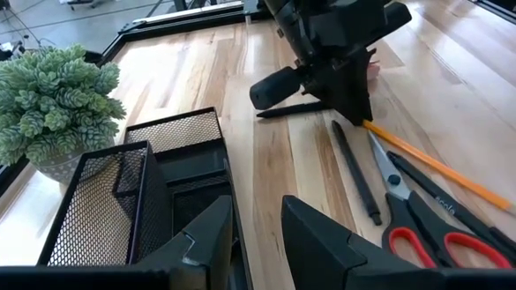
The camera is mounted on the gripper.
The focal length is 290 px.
1. Lateral avoidance of the orange pencil at (491, 197): which direction should the gripper move?
(1) right
(2) left
2
2. Does the gripper lie to the left of the scissors at (416, 225)?
(1) Yes
(2) No
1
3. down or up in the image to keep the gripper away from the scissors at (416, 225)?
(1) down
(2) up
2
